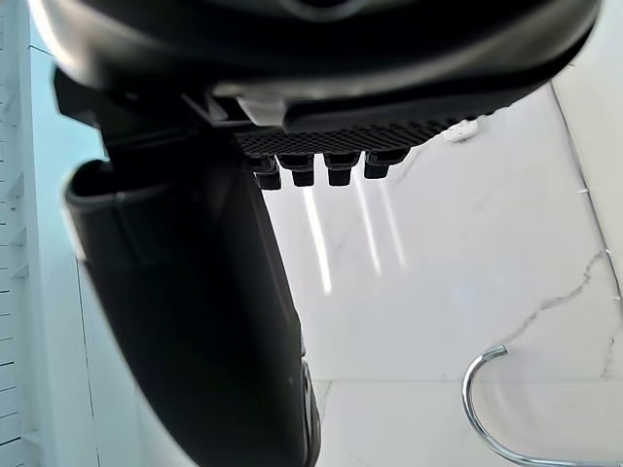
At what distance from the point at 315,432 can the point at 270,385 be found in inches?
2.03

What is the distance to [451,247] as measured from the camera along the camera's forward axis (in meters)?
0.718

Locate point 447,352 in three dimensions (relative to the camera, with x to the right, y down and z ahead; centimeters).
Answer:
(31.6, 28.4, 71.6)

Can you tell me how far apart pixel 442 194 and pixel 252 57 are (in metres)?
0.764

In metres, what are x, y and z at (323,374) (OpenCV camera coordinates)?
(0.018, 0.426, 0.906)

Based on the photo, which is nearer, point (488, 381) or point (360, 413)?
point (488, 381)

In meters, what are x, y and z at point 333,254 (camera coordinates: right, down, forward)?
(0.048, 0.056, 0.897)

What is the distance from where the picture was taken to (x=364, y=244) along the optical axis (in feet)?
2.766

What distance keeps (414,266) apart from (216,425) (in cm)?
75.7

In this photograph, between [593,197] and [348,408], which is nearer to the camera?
[593,197]

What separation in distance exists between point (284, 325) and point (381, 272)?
77.2cm

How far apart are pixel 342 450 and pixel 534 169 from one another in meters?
0.904

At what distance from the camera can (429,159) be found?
75.1 cm

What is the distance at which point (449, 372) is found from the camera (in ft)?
2.340

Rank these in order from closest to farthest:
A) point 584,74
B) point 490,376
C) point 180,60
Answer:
point 180,60 < point 584,74 < point 490,376

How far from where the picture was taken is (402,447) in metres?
0.771

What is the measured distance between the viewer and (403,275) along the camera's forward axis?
2.559 feet

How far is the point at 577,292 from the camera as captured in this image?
586 mm

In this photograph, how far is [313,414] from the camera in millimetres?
96

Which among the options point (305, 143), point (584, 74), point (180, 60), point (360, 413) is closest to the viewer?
point (180, 60)

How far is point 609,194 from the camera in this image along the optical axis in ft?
1.744

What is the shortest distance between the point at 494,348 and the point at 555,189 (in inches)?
14.30

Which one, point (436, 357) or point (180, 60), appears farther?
point (436, 357)
